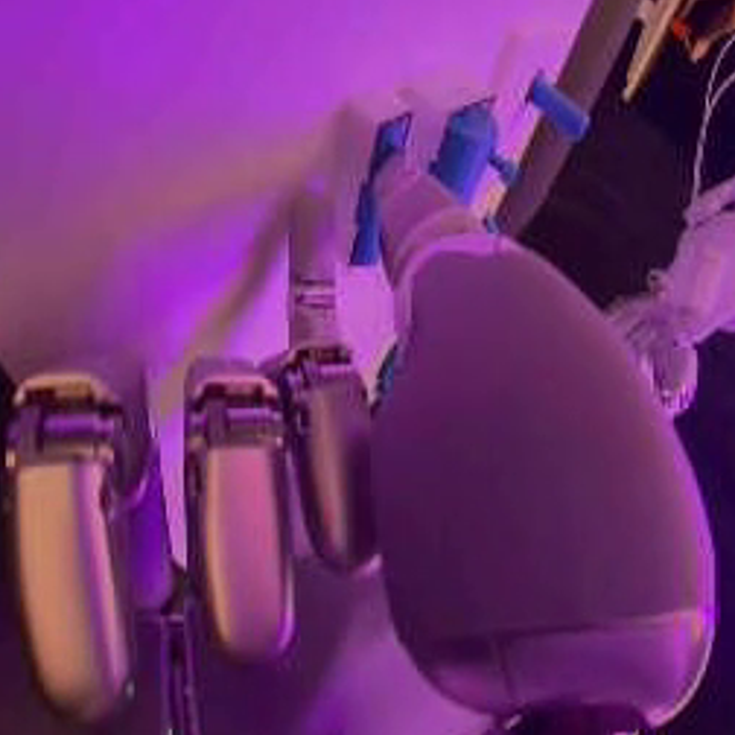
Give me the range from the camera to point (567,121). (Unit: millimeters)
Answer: ~209mm.
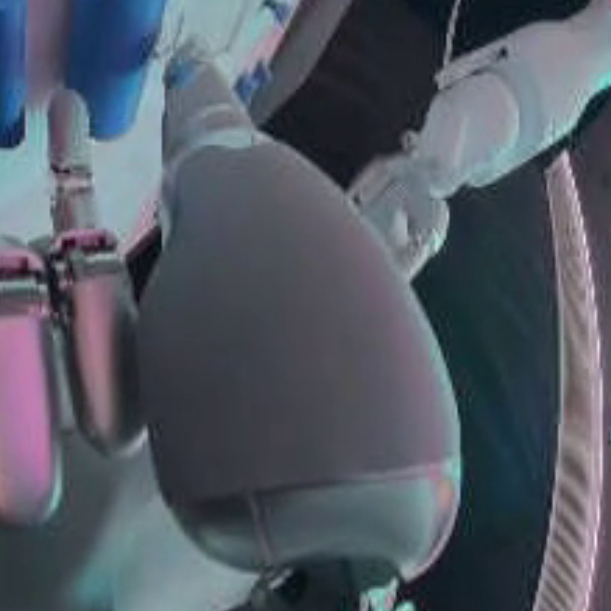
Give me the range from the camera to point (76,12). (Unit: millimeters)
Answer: ~89mm.
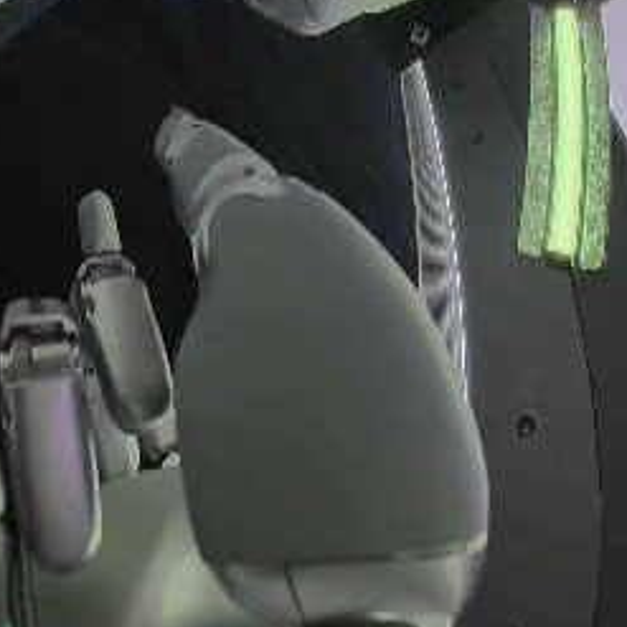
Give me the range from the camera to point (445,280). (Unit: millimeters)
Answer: ~2048mm.
